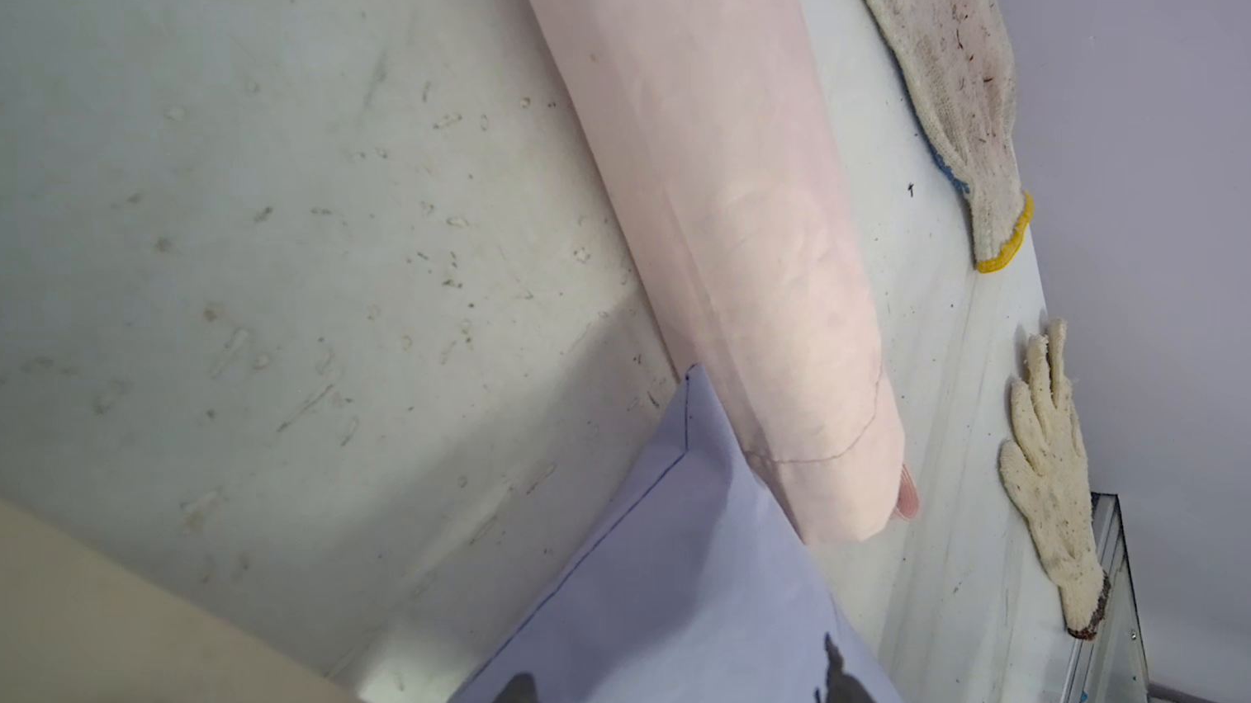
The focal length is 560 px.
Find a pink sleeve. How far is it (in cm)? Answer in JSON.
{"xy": [711, 204], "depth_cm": 11.3}
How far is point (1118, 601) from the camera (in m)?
0.52
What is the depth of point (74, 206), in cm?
7.9
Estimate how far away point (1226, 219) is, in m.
0.36
